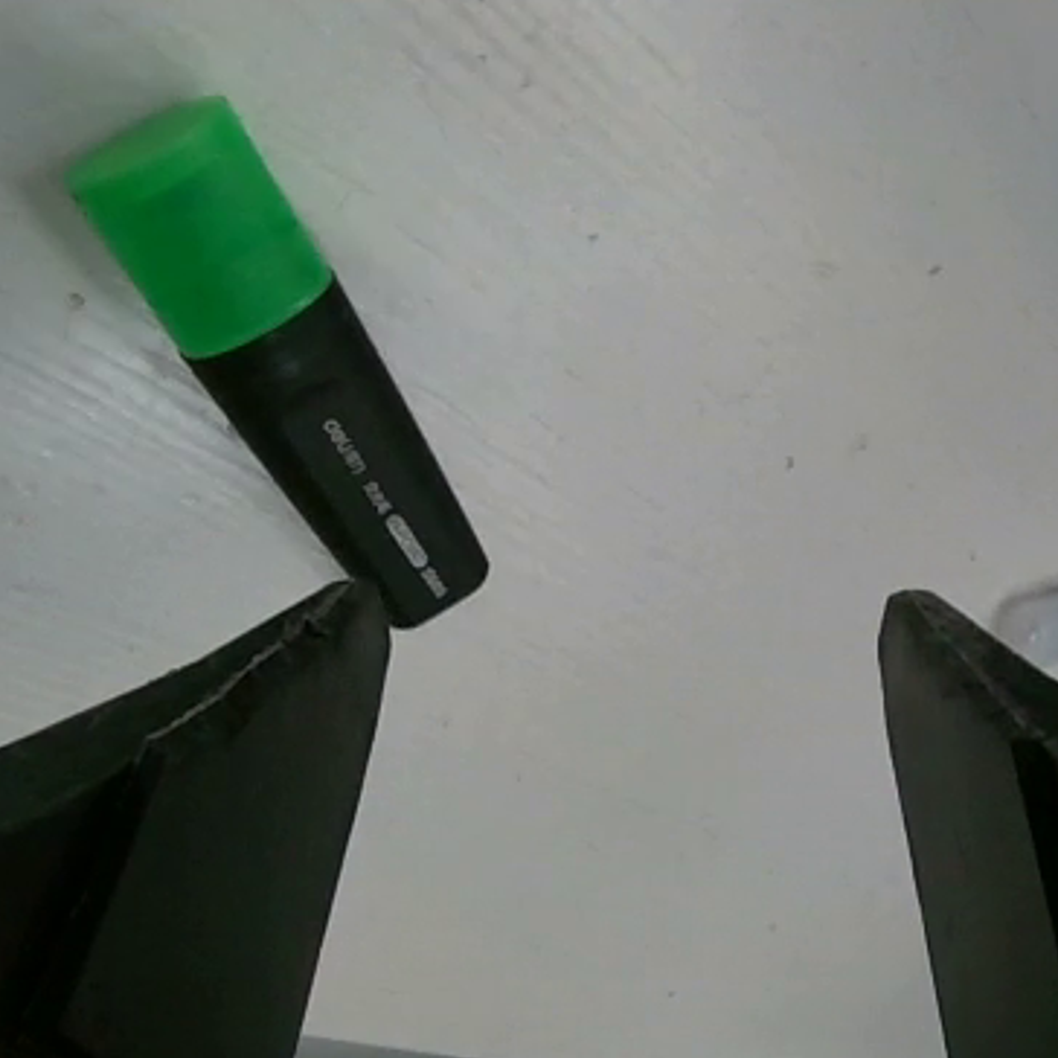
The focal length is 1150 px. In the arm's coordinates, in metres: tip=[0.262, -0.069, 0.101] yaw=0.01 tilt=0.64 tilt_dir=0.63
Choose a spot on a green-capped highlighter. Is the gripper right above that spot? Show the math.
Green-capped highlighter: pixel (271, 367)
Where the gripper would land: (411, 371)
Offset right in the image ≈ -0.027 m
Offset up in the image ≈ 0.013 m
Image right, in the arm's axes = (cos(yaw), sin(yaw)) = (cos(0.01), sin(0.01)) = (1.000, 0.010)
Image up, in the arm's axes = (-sin(yaw), cos(yaw)) = (-0.010, 1.000)
Move = offset right · image right + offset up · image up = -0.027 · (1.000, 0.010) + 0.013 · (-0.010, 1.000) = (-0.027, 0.013) m
Goal = tip + move = (0.262, -0.069) + (-0.027, 0.013) = (0.235, -0.056) m
Length of the move = √((-0.027)² + 0.013²) = 0.030 m
Lined up (within 0.02 m)? 0.030 ≥ 0.02, so no
